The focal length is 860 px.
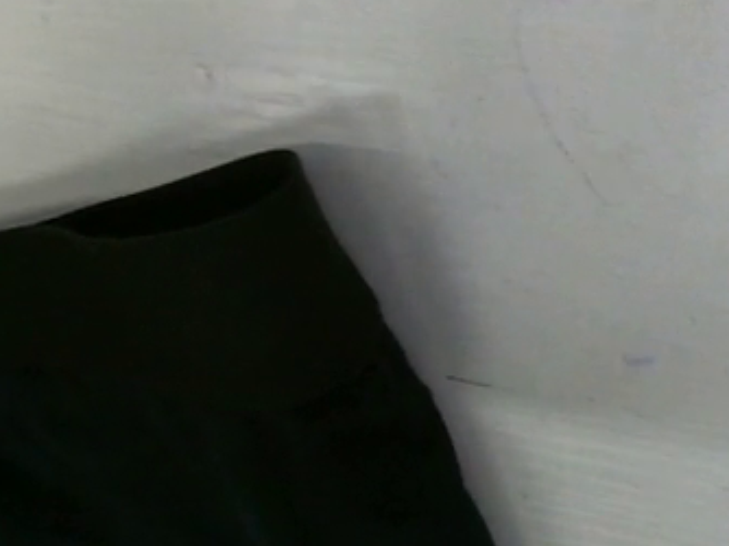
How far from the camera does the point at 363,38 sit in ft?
0.556

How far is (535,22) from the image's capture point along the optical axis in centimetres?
15.7

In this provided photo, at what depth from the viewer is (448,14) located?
0.161m

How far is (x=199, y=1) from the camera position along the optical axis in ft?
0.578

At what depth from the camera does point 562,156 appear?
0.565 feet

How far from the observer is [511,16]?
0.157 meters

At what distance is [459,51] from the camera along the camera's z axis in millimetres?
165

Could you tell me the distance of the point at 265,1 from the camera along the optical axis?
172 mm

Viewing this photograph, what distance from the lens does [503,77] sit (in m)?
0.165
